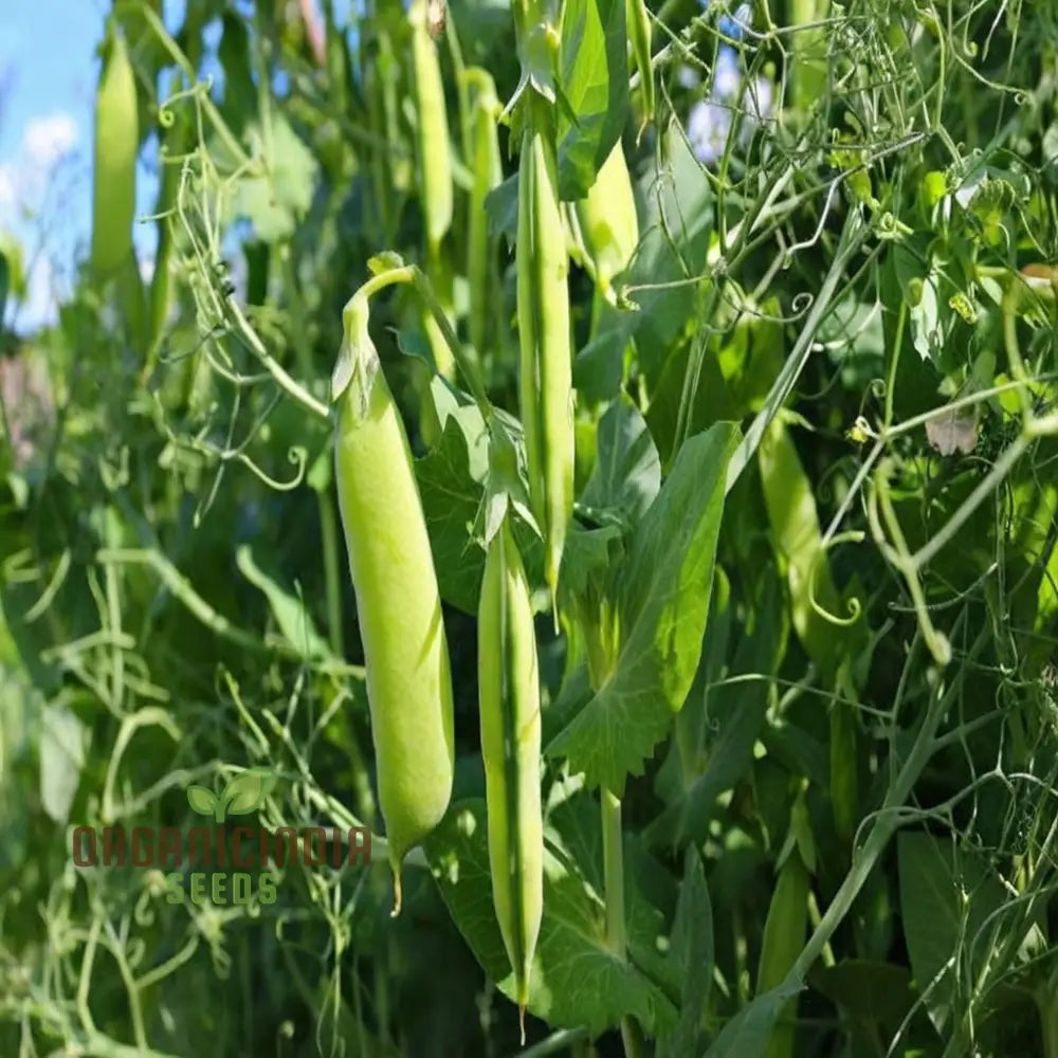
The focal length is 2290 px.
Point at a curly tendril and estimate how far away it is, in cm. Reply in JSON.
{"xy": [812, 581], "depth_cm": 41.7}
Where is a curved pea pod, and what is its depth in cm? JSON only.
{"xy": [391, 597], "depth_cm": 34.0}
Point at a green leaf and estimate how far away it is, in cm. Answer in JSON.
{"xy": [657, 617], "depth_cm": 37.2}
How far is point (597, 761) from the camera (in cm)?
37.9
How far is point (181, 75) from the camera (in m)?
0.529
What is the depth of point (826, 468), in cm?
46.2
